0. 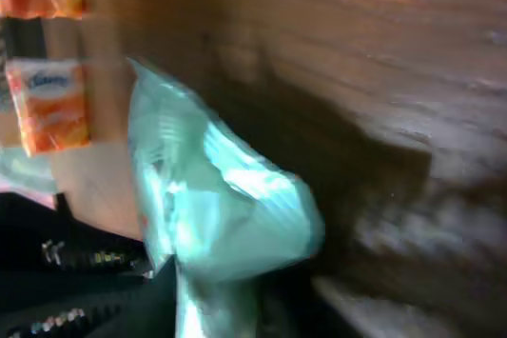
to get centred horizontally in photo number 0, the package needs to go right.
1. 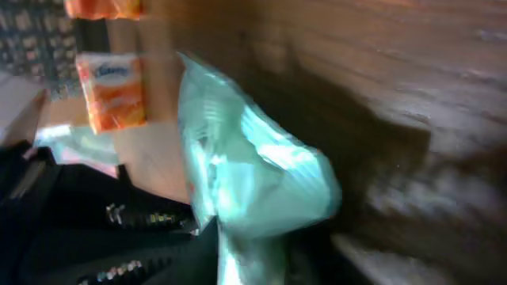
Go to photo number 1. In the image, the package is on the left.
